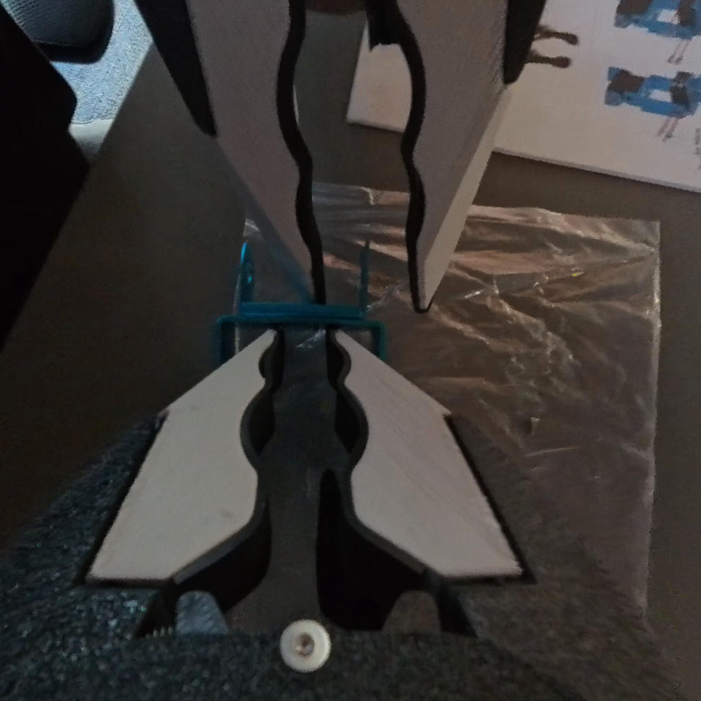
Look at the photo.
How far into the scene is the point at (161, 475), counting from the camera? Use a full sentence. The camera is separated from the point at (161, 475) by 7.5 cm.
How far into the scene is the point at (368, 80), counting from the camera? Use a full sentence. The camera is separated from the point at (368, 80) by 19.7 cm.
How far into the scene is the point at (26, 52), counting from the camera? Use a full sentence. The camera is separated from the point at (26, 52) by 19.3 cm.
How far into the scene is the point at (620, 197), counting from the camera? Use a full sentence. The camera is separated from the point at (620, 197) by 20.2 cm.
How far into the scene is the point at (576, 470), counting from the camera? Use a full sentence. The camera is separated from the point at (576, 470) by 17.8 cm.
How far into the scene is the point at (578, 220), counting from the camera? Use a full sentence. The camera is separated from the point at (578, 220) by 19.7 cm.
